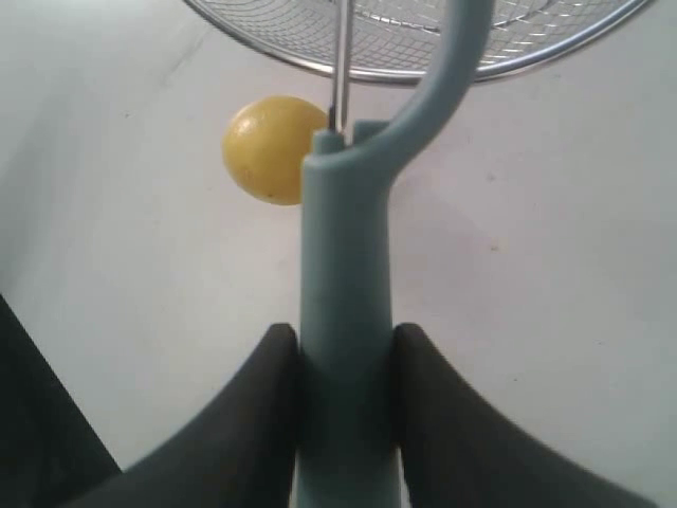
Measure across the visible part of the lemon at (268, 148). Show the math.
Real size ≈ 5.3 cm
Opposite edges: (252, 195), (287, 96)
Size in pixels = sqrt((287 - 252)^2 + (195 - 96)^2) = 105 px
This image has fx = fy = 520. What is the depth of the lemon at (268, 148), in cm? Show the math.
Distance from the camera = focal length * real size / size in pixels = 520 * 5.3 / 105 = 26.2 cm
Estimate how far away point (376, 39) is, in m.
0.281
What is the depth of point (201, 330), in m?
0.334
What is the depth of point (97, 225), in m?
0.387
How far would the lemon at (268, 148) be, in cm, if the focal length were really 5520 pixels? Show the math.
Distance from the camera = focal length * real size / size in pixels = 5520 * 5.3 / 105 = 278.6 cm
